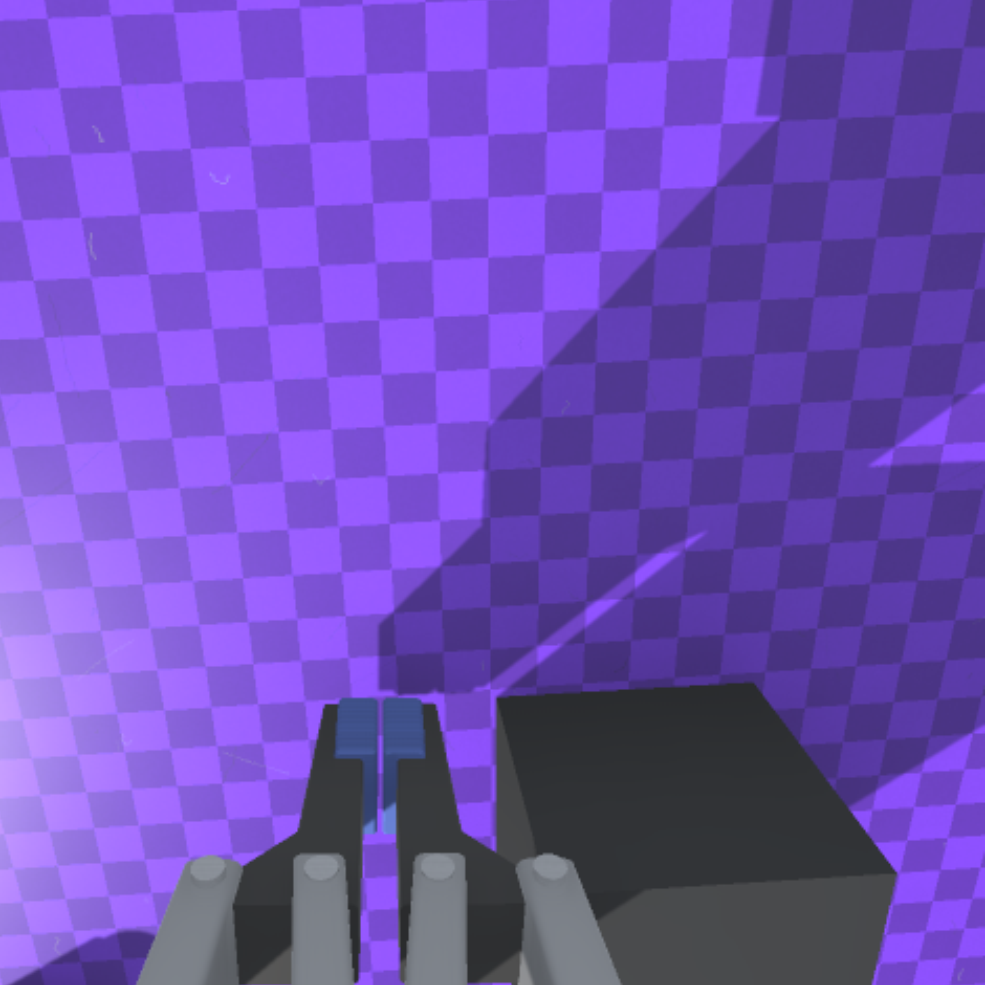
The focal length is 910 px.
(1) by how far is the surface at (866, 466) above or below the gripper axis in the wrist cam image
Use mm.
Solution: up by 46
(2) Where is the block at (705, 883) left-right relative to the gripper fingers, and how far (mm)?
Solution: right by 47
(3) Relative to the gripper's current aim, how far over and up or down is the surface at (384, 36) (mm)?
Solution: right by 1, then up by 113
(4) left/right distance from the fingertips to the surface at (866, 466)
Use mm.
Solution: right by 87
